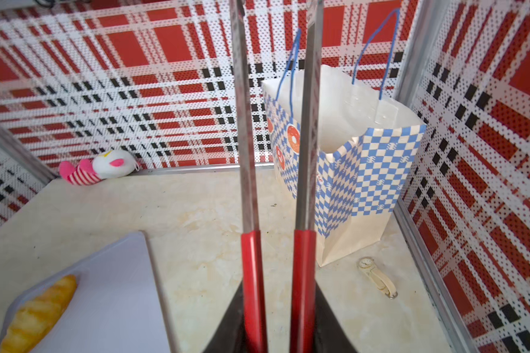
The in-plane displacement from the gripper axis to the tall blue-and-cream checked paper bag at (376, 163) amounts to 15.3 cm right and 3.5 cm down.
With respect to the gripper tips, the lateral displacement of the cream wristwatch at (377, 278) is 19.7 cm right.
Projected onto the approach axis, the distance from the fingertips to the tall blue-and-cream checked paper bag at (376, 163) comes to 22.2 cm.
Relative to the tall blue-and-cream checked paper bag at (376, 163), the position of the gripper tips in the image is lower.
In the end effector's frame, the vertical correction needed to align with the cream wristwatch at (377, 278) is 25.4 cm down.
